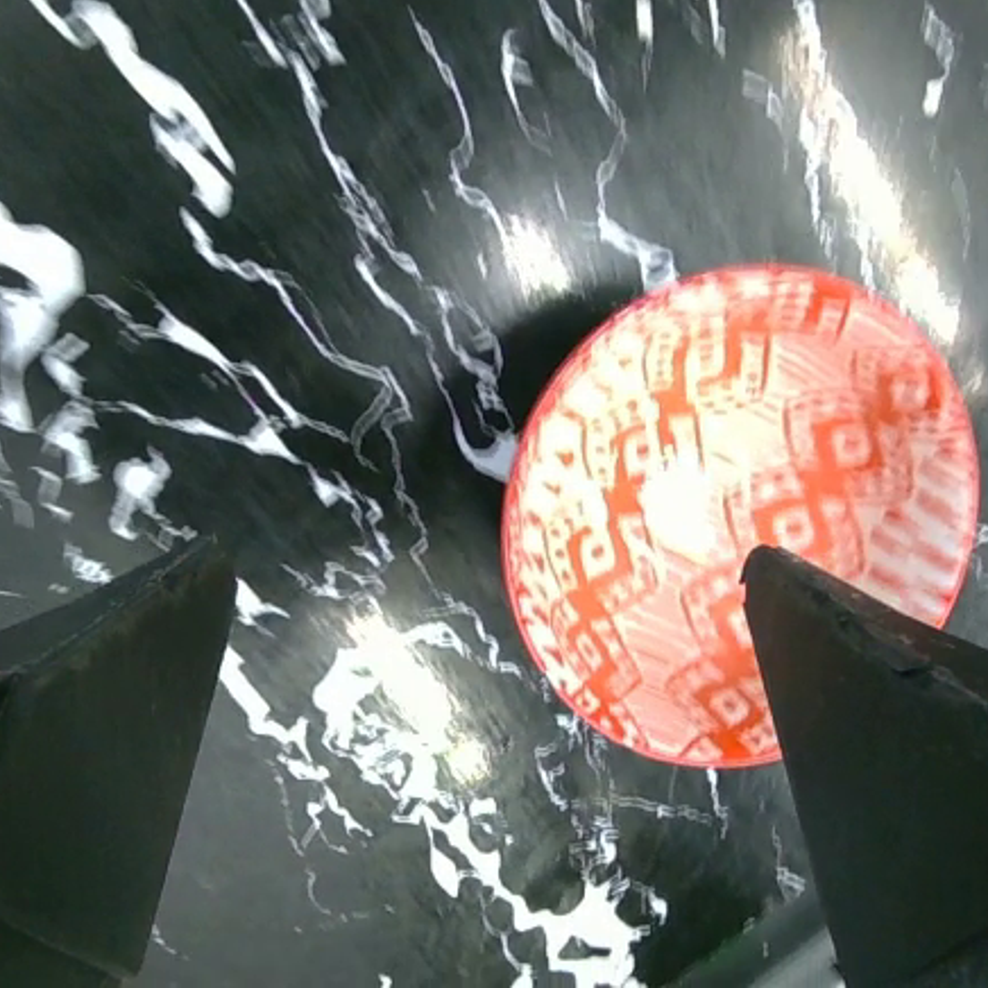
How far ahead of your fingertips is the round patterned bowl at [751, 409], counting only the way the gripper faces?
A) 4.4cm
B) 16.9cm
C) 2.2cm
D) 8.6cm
D

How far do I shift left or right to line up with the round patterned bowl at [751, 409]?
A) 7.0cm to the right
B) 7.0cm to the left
A

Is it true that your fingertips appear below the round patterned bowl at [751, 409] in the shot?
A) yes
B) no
A

